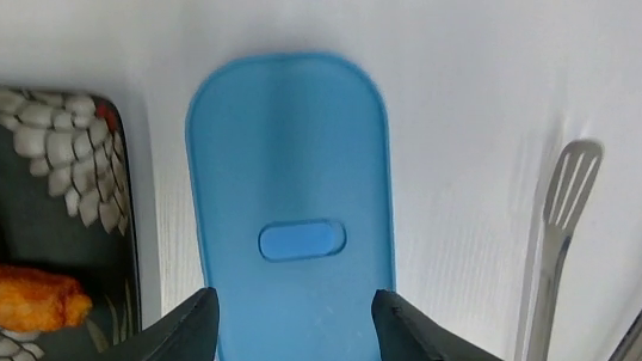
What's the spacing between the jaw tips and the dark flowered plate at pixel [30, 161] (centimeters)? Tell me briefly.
Looks like 20.0 cm.
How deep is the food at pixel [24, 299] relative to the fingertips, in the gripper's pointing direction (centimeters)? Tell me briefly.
6.1 cm or so.
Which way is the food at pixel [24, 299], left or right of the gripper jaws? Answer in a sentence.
The answer is left.
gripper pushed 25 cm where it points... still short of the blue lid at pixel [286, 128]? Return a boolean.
False
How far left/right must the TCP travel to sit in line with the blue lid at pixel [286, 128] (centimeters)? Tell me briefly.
Estimate: 0.8 cm to the left.
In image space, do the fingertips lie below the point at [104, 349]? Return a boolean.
False.
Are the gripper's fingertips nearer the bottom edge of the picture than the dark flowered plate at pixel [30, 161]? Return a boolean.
True.
